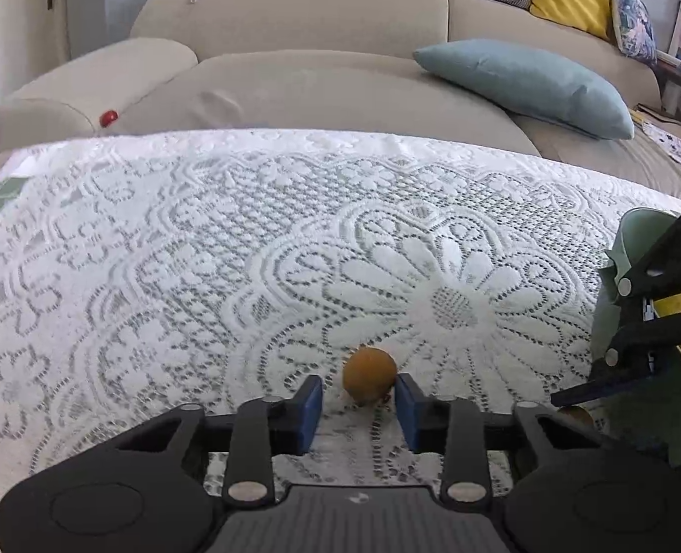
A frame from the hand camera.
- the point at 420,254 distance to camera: 9.8 inches
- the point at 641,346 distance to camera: 3.8 inches
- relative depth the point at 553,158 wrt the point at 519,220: 8.4 inches
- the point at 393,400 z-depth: 6.6 inches
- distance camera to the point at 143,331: 7.3 inches
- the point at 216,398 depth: 6.4 inches
